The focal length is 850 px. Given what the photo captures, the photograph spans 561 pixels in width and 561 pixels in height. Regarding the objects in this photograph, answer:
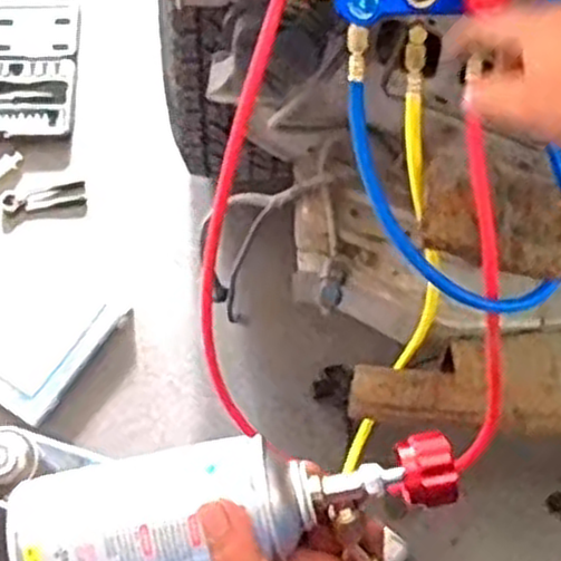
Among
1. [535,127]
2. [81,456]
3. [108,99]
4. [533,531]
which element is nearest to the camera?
[535,127]

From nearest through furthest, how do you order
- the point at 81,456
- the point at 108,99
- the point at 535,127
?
the point at 535,127 → the point at 81,456 → the point at 108,99

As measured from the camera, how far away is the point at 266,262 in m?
1.417

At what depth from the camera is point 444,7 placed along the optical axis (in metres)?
0.615

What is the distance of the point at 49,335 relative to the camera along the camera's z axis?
4.804 ft

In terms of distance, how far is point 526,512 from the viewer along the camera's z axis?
54.32 inches

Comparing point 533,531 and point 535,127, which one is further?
point 533,531

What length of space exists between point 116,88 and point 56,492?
4.553ft

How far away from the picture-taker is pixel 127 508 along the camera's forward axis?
1.250 ft

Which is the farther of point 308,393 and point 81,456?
point 308,393

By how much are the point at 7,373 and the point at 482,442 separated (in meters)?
0.884

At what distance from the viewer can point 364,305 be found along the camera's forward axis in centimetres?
101.5

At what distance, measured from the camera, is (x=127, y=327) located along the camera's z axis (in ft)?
4.914

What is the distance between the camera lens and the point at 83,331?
56.62 inches

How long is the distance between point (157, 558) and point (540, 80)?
31.3cm

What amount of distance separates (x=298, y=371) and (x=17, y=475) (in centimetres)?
72.2

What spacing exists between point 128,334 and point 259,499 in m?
1.145

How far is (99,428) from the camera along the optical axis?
1400 millimetres

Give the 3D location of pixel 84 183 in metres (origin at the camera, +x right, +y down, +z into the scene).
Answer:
(-0.376, -0.185, 1.609)

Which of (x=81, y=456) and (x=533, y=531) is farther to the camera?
(x=533, y=531)

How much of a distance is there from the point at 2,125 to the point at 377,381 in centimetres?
104.0

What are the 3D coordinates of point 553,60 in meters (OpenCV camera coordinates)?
(0.145, -0.117, 0.457)

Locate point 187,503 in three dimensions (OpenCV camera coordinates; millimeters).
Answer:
(-41, 99, 375)
